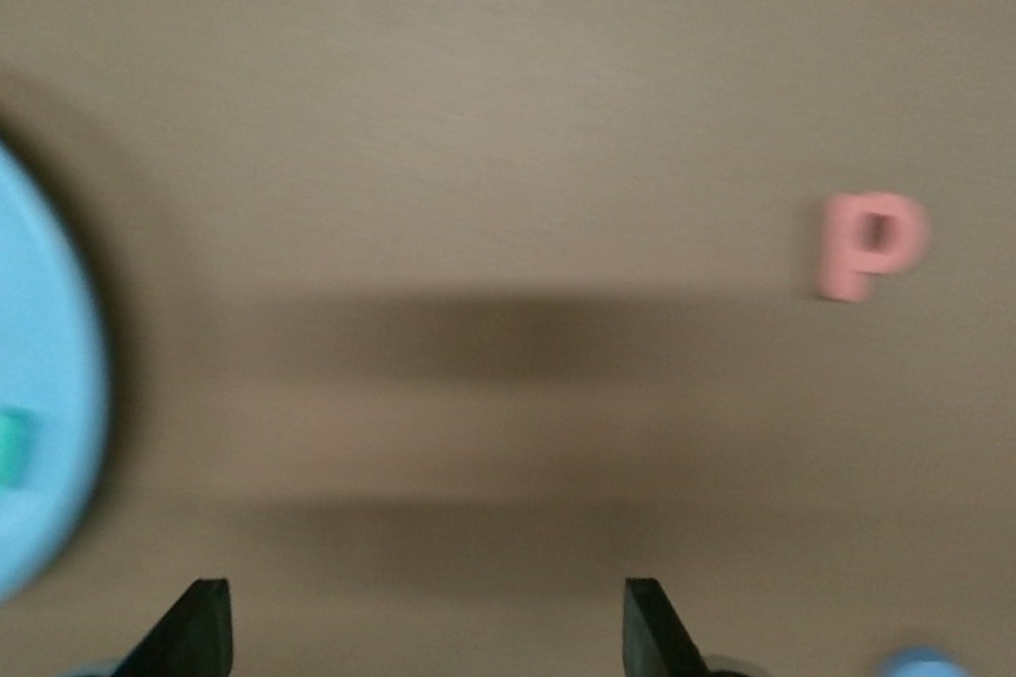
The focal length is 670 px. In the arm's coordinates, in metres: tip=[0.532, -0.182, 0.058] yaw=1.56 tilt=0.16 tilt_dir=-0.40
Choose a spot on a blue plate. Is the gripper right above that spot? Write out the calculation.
Blue plate: at (9, 334)
Going straight down, the gripper lands at: (452, 476)
Error right in the image ≈ -0.147 m
Error up in the image ≈ 0.053 m
Image right, in the arm's axes = (cos(yaw), sin(yaw)) = (cos(1.56), sin(1.56)) = (0.011, 1.000)
Image up, in the arm's axes = (-sin(yaw), cos(yaw)) = (-1.000, 0.011)
Move = error right * image right + error up * image up = -0.147 * (0.011, 1.000) + 0.053 * (-1.000, 0.011) = (-0.055, -0.146) m
Target = tip + move = (0.532, -0.182) + (-0.055, -0.146) = (0.477, -0.328) m
Distance to move = sqrt((-0.055)^2 + (-0.146)^2) = 0.156 m
Lined up (within 0.02 m)? 0.156 >= 0.02, so no
